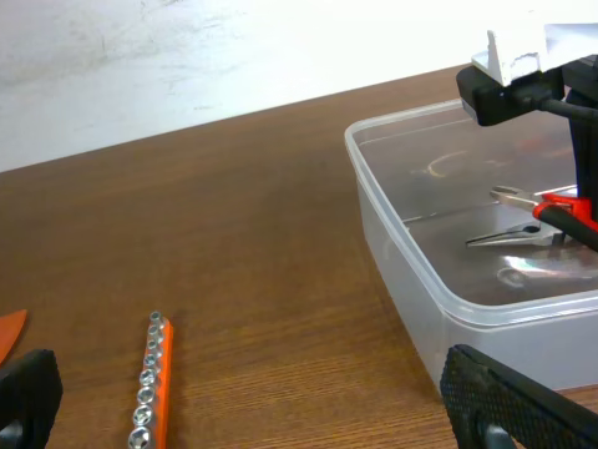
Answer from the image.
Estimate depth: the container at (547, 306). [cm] 16.3
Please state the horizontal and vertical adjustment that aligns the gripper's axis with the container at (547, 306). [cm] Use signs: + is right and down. +12.0, +2.9
